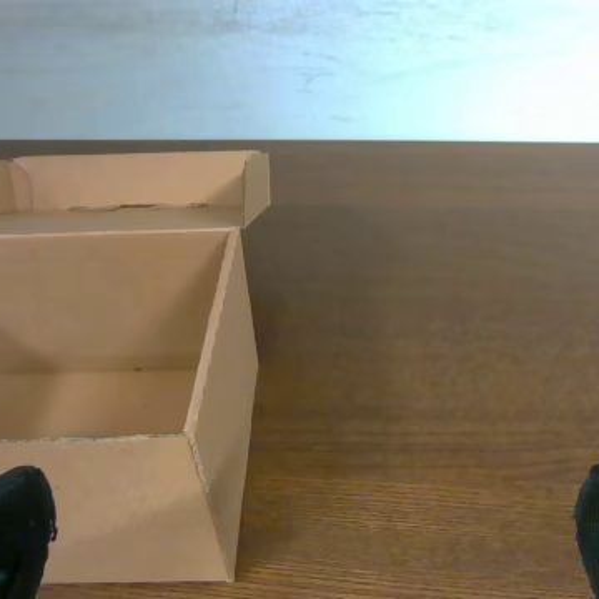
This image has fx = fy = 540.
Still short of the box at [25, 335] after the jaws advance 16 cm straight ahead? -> yep
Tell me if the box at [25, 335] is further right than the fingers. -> nope
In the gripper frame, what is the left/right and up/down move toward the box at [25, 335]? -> left: 17.6 cm, then down: 8.7 cm
